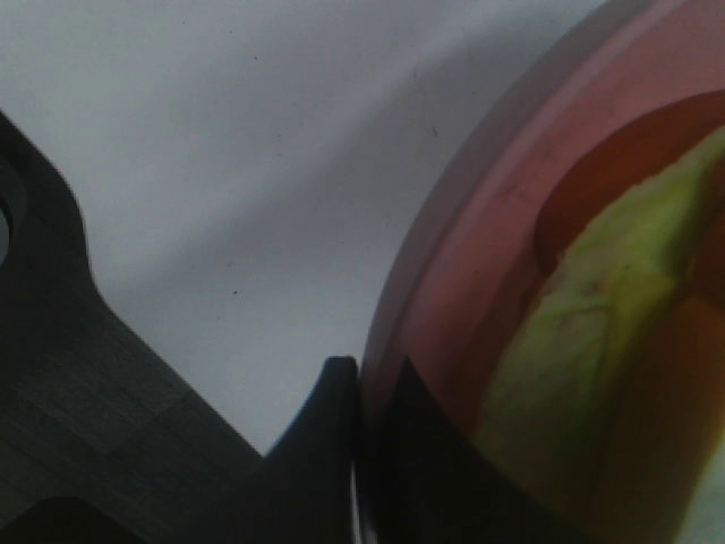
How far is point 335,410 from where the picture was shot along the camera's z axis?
0.092 meters

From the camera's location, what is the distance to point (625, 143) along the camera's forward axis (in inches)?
4.61

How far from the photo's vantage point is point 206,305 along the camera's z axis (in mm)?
258

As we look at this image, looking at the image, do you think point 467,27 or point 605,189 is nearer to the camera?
point 605,189

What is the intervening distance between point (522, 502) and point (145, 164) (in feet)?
0.657

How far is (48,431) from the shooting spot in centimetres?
113.3

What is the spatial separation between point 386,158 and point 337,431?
0.189 meters

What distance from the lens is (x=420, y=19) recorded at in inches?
9.58

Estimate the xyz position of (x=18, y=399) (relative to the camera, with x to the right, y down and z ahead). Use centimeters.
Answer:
(-65.6, 28.6, 109.1)

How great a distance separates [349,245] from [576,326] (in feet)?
0.524

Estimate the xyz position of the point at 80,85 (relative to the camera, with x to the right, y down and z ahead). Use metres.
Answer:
(-0.102, -0.060, 0.208)

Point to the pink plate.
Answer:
(476, 260)

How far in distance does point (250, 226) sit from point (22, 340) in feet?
3.303

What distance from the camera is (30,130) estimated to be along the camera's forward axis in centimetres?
20.8

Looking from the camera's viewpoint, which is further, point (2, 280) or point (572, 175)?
point (2, 280)

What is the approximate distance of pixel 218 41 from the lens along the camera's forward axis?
0.716ft

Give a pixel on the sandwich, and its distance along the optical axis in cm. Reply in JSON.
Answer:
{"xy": [588, 339], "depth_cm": 12.2}

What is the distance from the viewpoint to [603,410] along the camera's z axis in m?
0.124

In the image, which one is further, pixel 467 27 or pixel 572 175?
pixel 467 27
